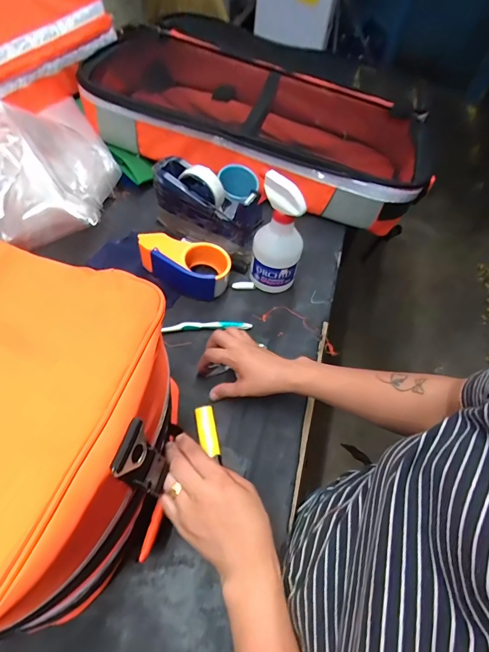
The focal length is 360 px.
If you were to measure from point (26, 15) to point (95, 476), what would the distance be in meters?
0.969

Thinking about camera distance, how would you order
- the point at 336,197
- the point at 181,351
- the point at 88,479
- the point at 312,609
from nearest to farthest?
the point at 88,479 < the point at 312,609 < the point at 181,351 < the point at 336,197

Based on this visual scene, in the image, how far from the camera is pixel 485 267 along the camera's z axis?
1.903 m

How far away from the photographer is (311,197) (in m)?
0.729

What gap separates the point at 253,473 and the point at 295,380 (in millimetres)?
132

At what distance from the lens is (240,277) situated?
2.069 feet

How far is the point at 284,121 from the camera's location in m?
0.839

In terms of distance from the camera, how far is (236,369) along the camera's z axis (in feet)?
1.535

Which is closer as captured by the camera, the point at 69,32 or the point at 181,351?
the point at 181,351

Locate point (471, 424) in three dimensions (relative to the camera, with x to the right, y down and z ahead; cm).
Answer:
(15.7, 6.8, 24.7)

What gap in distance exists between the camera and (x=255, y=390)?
464mm

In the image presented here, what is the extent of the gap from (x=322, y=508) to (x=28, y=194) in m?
0.665

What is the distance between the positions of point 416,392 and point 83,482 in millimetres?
347

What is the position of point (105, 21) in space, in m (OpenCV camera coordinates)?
(-0.327, -0.717, 0.840)

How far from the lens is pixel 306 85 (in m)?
0.835

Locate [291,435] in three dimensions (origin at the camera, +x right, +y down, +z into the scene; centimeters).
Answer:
(6.3, 14.7, 47.8)

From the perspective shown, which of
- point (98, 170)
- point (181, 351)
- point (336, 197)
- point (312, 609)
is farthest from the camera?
point (336, 197)

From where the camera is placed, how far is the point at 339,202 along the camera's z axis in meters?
0.718

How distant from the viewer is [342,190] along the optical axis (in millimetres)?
684

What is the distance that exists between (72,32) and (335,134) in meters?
0.609

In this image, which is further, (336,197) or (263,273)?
(336,197)

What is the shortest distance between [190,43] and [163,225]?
50.7 centimetres

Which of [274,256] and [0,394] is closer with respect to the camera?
[0,394]
